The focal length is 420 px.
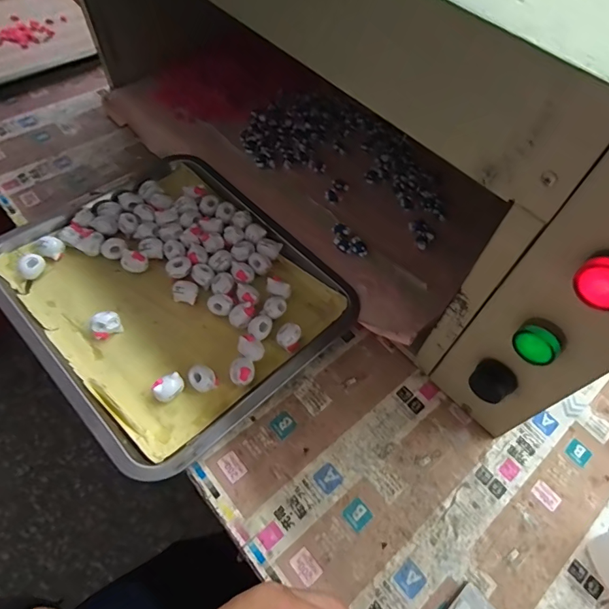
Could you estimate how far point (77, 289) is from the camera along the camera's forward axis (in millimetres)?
443

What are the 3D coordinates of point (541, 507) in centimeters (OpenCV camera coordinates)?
(20.2, 17.3, 34.5)

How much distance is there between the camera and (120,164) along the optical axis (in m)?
0.552

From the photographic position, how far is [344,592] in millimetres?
305

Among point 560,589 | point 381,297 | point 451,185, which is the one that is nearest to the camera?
point 560,589

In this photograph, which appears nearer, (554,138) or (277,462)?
(554,138)

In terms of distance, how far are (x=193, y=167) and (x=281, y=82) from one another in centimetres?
24.7

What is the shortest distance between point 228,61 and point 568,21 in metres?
0.539

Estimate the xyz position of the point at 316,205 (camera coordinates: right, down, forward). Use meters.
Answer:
(0.015, -0.115, 0.500)

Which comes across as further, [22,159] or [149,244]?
[22,159]

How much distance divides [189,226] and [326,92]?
28.7 centimetres

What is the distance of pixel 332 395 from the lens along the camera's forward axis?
390mm

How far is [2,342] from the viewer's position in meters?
1.122

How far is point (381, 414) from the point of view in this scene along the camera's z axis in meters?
0.380

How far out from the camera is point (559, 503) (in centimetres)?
34.6

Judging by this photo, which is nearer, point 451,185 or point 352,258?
point 352,258

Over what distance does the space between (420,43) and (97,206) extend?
1.310ft

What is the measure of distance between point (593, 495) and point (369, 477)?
0.647ft

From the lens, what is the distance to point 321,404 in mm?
384

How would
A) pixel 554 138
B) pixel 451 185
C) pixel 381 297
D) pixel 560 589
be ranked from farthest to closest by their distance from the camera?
pixel 451 185 > pixel 381 297 > pixel 560 589 > pixel 554 138

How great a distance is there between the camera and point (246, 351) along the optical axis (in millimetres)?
388

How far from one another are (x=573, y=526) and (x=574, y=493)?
0.028 m

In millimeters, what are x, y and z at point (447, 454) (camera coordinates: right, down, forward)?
(127, 133, 364)
